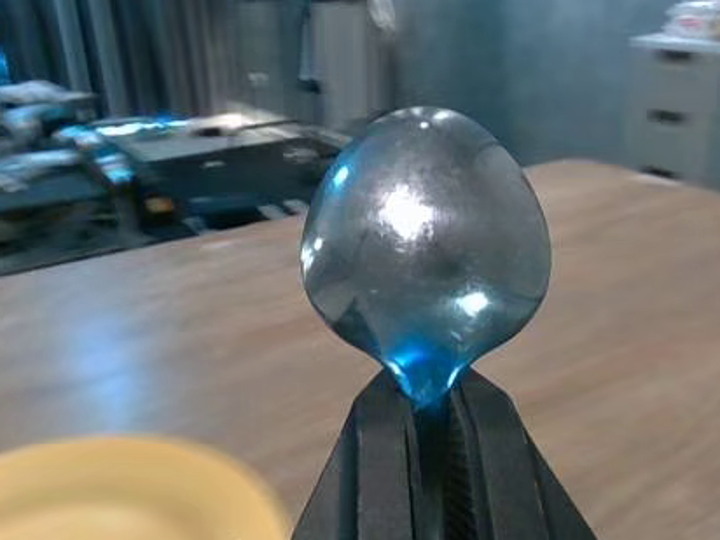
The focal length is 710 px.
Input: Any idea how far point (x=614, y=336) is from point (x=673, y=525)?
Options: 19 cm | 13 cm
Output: 19 cm
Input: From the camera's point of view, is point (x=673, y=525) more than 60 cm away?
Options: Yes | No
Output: No
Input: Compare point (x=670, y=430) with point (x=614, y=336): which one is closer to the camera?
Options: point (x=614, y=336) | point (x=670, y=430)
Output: point (x=670, y=430)
